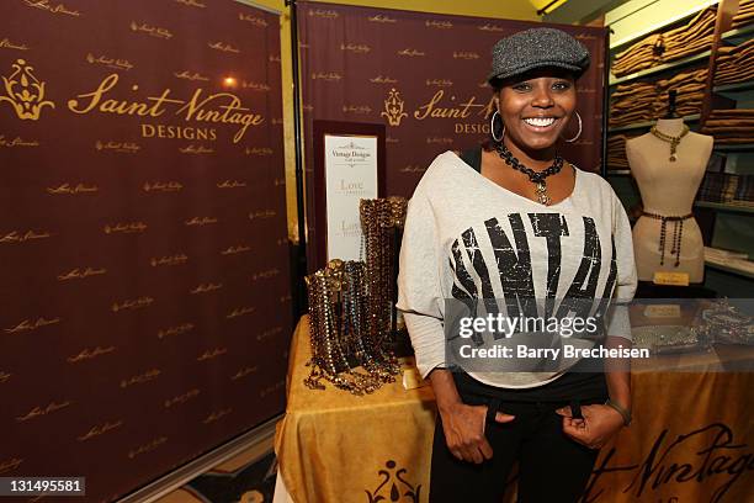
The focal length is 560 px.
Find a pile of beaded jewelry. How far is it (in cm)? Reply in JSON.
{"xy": [341, 331], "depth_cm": 171.2}
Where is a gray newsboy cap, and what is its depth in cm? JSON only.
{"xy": [537, 53], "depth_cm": 112.0}
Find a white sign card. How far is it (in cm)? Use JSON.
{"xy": [348, 190], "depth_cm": 211.6}
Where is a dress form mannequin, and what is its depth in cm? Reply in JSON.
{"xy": [668, 200], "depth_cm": 211.3}
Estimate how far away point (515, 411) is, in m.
1.22
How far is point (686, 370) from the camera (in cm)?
162.7
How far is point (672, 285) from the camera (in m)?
2.03
